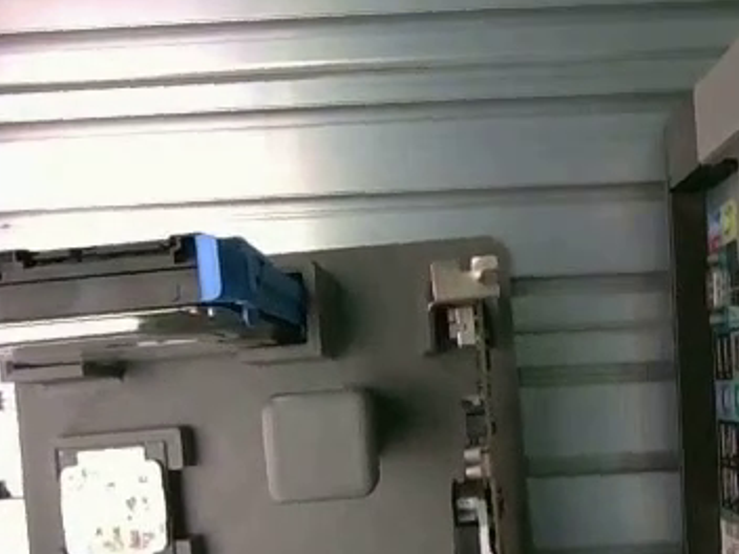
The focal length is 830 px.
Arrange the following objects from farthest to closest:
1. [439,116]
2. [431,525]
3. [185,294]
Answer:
1. [439,116]
2. [431,525]
3. [185,294]

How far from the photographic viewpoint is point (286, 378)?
363 millimetres

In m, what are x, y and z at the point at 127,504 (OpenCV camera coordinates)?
(-0.102, 0.096, 0.347)

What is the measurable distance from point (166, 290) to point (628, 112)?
240mm

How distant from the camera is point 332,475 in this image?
21.8 cm

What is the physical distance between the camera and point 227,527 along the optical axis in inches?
14.10

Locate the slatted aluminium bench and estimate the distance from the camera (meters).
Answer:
(284,74), 0.388 meters

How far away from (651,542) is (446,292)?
7.32 inches

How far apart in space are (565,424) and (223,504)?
15.5 centimetres

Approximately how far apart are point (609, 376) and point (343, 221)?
0.450ft

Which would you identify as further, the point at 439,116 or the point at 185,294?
the point at 439,116

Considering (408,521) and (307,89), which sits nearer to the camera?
(408,521)

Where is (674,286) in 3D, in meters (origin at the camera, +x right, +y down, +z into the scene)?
(0.130, 0.004, 0.344)

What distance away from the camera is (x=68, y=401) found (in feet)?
1.215

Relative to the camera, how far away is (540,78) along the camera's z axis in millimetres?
377

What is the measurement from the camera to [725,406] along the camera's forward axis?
0.324 m

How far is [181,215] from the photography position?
38.3cm

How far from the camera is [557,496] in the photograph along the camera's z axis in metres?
0.354
